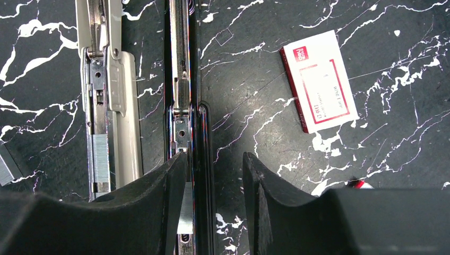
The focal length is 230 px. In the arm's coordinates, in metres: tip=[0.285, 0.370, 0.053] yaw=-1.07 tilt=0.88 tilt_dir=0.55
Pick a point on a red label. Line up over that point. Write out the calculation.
Red label: pixel (300, 53)
Spot straight below the gripper: (217, 152)
Error right in the image ≈ 0.063 m
Error up in the image ≈ 0.074 m
Image right, in the arm's axes = (cos(yaw), sin(yaw)) = (cos(-1.07), sin(-1.07)) = (0.480, -0.877)
Image up, in the arm's axes = (-sin(yaw), cos(yaw)) = (0.877, 0.480)
Move = error right × image right + error up × image up = 0.063 × (0.480, -0.877) + 0.074 × (0.877, 0.480) = (0.095, -0.020) m
Target = tip + move = (0.285, 0.370) + (0.095, -0.020) = (0.380, 0.350) m
Length of the move = √(0.095² + (-0.020)²) = 0.097 m
Lined up before moving (within 0.02 m)? 0.097 ≥ 0.02, so no
